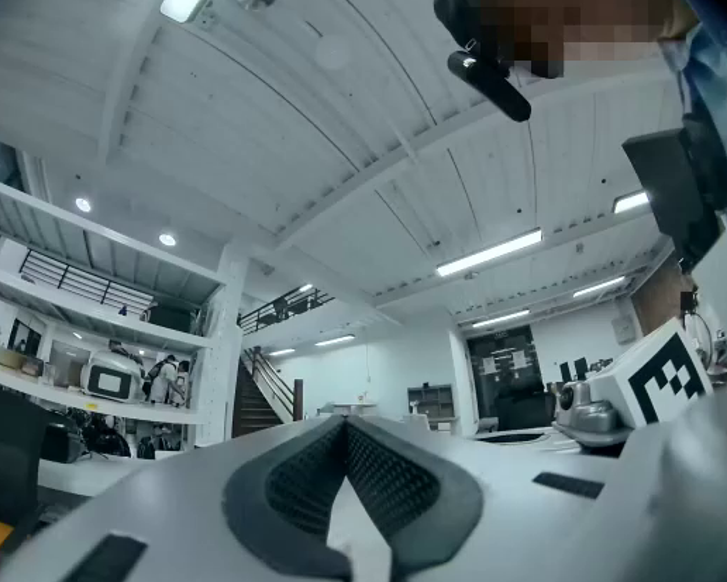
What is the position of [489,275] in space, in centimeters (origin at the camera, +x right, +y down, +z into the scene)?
(214.1, -29.3, 339.8)

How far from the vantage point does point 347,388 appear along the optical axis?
451.3 cm

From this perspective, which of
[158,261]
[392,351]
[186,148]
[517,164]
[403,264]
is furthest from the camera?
[392,351]

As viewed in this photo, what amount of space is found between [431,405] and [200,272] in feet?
13.115

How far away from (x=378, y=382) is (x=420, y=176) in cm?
385.8

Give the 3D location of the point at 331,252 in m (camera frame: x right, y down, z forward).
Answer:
(-0.398, -0.489, 2.673)

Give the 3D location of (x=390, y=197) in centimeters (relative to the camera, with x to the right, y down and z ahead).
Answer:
(27.4, -90.7, 201.4)

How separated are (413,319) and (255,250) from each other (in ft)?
11.387

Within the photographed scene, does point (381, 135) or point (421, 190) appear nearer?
point (381, 135)

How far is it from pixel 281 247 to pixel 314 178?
0.827 metres

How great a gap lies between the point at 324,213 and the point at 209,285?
1.155 meters

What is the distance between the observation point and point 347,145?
5.018ft

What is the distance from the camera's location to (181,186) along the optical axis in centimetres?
150.5

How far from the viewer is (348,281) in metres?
3.238

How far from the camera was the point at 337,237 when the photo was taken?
2.439 m

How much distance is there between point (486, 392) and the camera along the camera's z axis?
5.097m

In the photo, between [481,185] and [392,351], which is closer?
[481,185]

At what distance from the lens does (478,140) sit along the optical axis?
4.871 feet

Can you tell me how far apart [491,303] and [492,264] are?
2.089 meters

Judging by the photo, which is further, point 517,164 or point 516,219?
point 516,219

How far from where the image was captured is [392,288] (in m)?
3.547

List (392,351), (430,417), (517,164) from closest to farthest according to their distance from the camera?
1. (517,164)
2. (430,417)
3. (392,351)

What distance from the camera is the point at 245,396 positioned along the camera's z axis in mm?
3697
